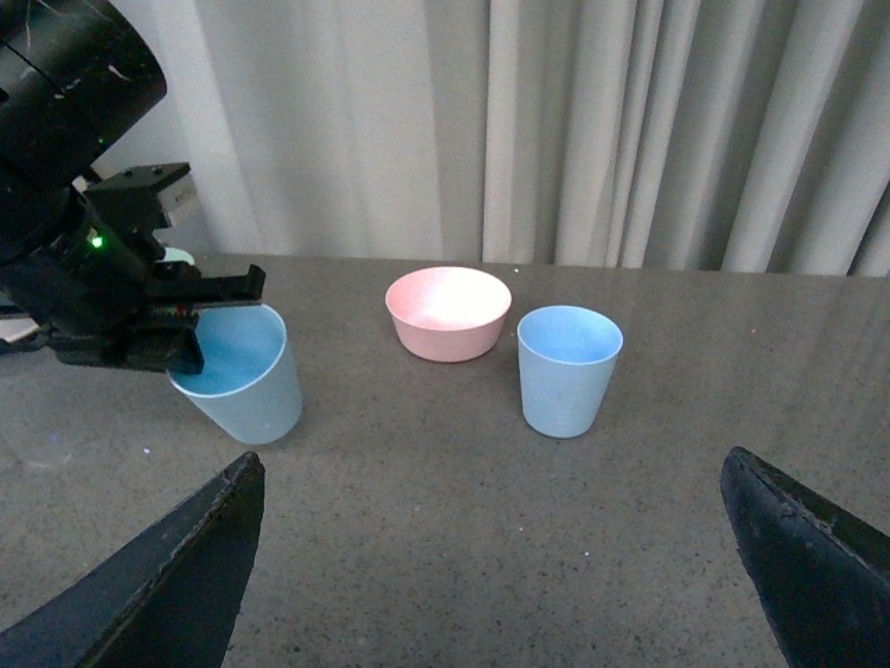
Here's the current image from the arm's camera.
The cup at pixel [570, 344] is approximately 6.7 centimetres in width.
The camera is separated from the cup at pixel [570, 344] by 45.6 centimetres.
Physically, the cup at pixel [570, 344] is about 10.3 centimetres in length.
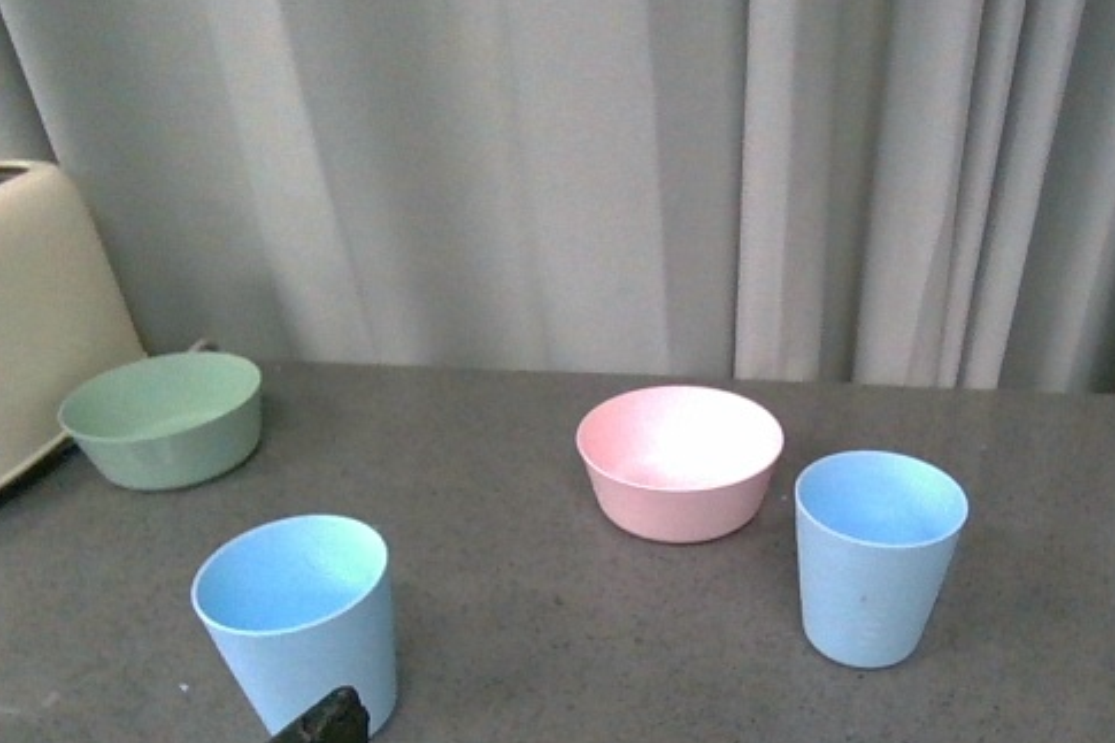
The camera is separated from the cup at pixel [879, 516] by 46.0 centimetres.
